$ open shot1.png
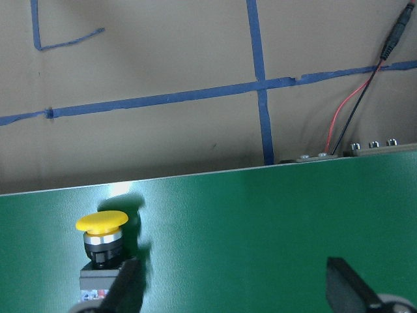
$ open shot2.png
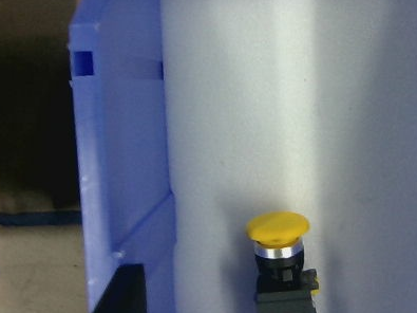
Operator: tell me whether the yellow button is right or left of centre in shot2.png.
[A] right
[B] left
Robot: A
